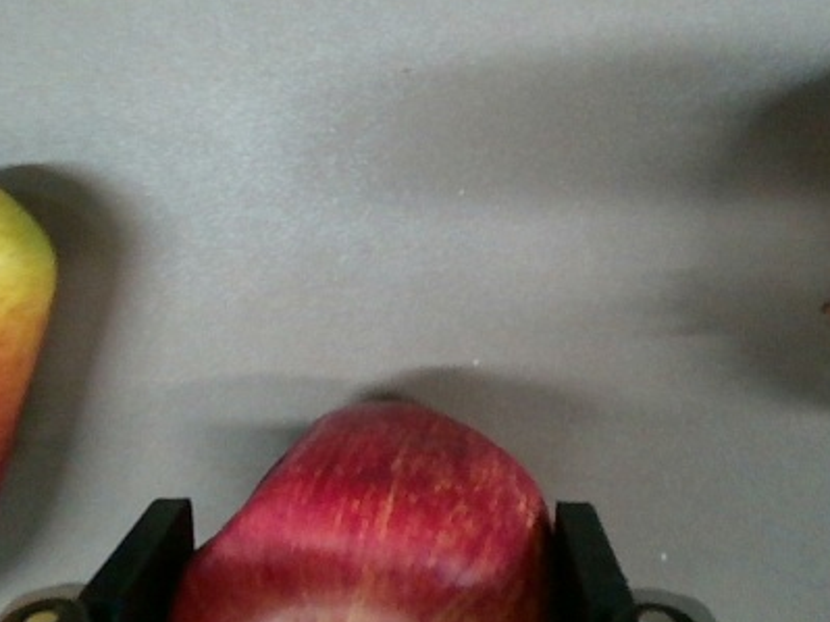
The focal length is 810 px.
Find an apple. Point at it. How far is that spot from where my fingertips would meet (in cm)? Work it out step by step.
Where the fingertips would meet: pixel (372, 561), depth ≈ 16.4 cm
Apple: pixel (367, 606), depth ≈ 12.2 cm
Ahead = object depth - fingertip depth = 12.2 - 16.4 = -4.2 cm
Right of the fingertips ≈ 0.2 cm
Down from the fingertips ≈ -0.9 cm
Distance = √(ahead² + right² + down²) = √((-4.2)² + 0.2² + (-0.9)²) = 4.3 cm
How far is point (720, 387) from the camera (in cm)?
17.3
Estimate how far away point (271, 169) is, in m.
0.178
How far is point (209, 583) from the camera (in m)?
0.127
